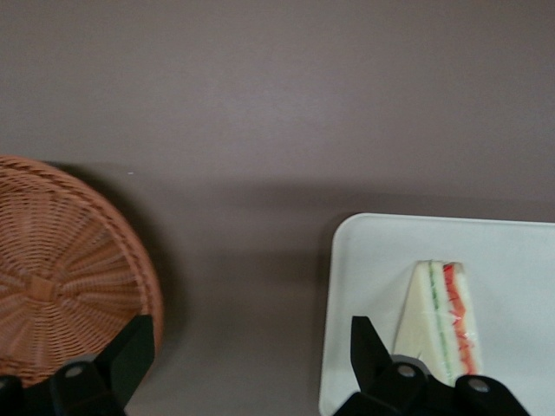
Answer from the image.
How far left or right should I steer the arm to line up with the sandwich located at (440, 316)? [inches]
Right by 6.7 in.
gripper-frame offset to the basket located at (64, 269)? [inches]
Left by 8.7 in, down by 1.7 in and forward by 7.8 in.
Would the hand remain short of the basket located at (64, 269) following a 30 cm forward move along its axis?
Nope.
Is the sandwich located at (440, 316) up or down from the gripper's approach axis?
Down.
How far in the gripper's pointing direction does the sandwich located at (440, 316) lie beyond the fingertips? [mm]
About 154 mm.
